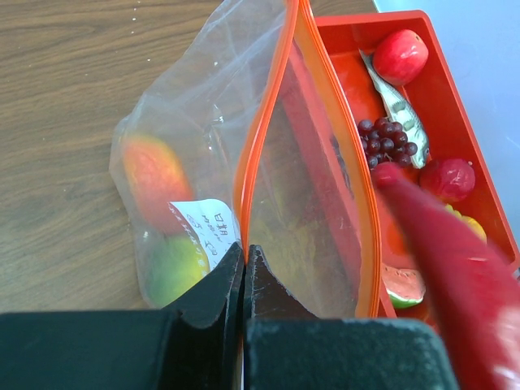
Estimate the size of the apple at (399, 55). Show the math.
True span ≈ 7.8 cm
Opposite edges: (383, 39), (418, 74)
Apparent span = √((418 - 383)² + (74 - 39)²) = 49 px
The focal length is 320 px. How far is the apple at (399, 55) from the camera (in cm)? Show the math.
Depth = focal length × true span / apparent span = 320 × 7.8 / 49 = 50.9 cm
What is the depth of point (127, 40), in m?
0.38
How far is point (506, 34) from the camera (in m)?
0.48
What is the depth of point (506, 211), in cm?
57.8
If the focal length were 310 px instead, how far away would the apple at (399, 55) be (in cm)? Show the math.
Depth = focal length × true span / apparent span = 310 × 7.8 / 49 = 49.3 cm
